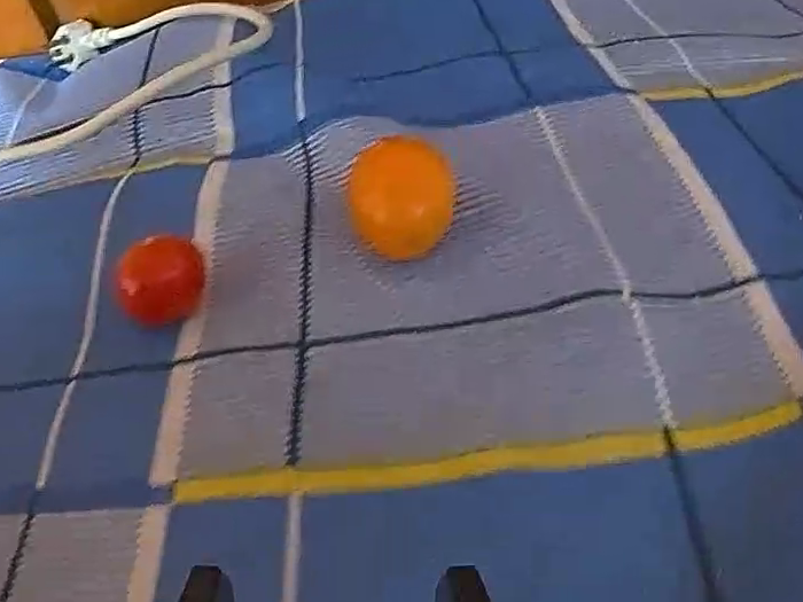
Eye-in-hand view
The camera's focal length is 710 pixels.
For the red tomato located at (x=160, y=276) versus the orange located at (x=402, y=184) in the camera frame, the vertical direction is down.
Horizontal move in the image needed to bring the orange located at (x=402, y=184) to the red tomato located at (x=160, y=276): left.
